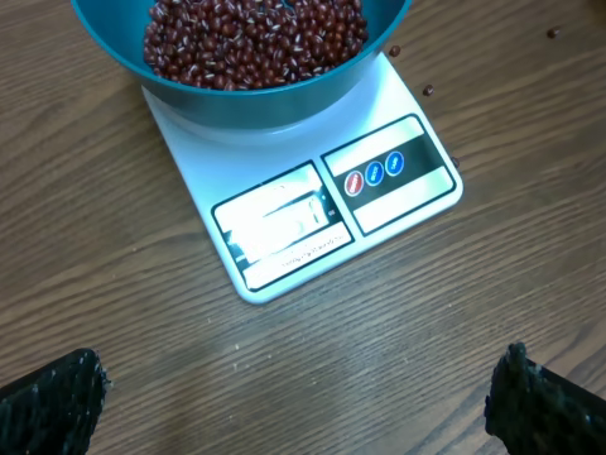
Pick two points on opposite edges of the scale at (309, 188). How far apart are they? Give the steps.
True size ~ 15.0 cm
Edges: (195, 200), (409, 93)
Apparent size = sqrt((409 - 195)**2 + (200 - 93)**2) = 239 px
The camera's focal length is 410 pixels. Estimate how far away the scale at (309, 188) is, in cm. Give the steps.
Distance from the camera = focal length * true size / apparent size = 410 * 15.0 / 239 = 25.7 cm
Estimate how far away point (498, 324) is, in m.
0.243
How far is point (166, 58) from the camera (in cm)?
22.9
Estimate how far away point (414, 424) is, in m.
0.227
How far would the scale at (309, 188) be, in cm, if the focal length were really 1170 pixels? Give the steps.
Distance from the camera = focal length * true size / apparent size = 1170 * 15.0 / 239 = 73.4 cm
